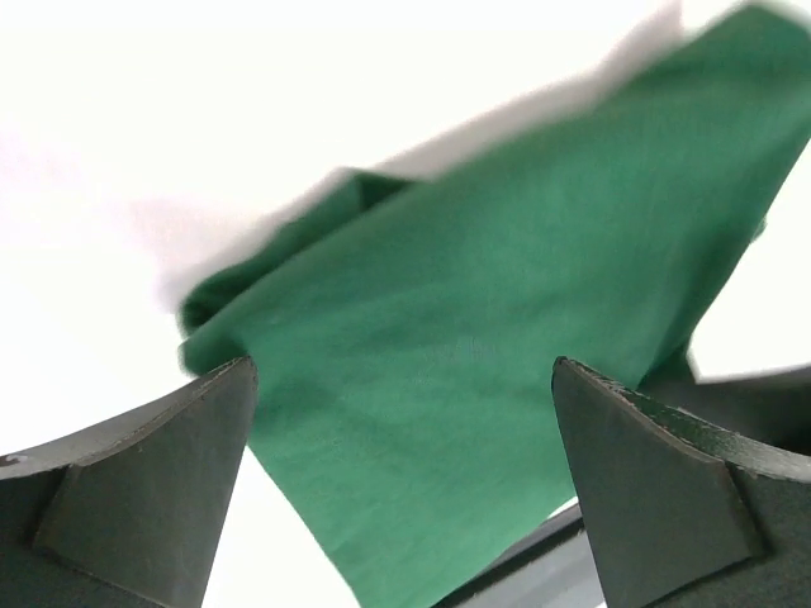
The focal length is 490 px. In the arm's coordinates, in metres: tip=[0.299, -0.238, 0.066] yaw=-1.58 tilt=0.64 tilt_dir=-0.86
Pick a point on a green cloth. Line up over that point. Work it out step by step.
Green cloth: at (407, 316)
Where the gripper would land: (342, 320)
Error right in the image ≈ 0.027 m
Error up in the image ≈ -0.005 m
Image right, in the arm's axes = (cos(yaw), sin(yaw)) = (cos(-1.58), sin(-1.58)) = (-0.009, -1.000)
Image up, in the arm's axes = (-sin(yaw), cos(yaw)) = (1.000, -0.009)
Move = error right × image right + error up × image up = 0.027 × (-0.009, -1.000) + (-0.005) × (1.000, -0.009) = (-0.005, -0.027) m
Goal = tip + move = (0.299, -0.238) + (-0.005, -0.027) = (0.294, -0.265) m
Distance to move = √((-0.005)² + (-0.027)²) = 0.027 m
Lined up before the move (within 0.02 m)? 0.027 ≥ 0.02, so no
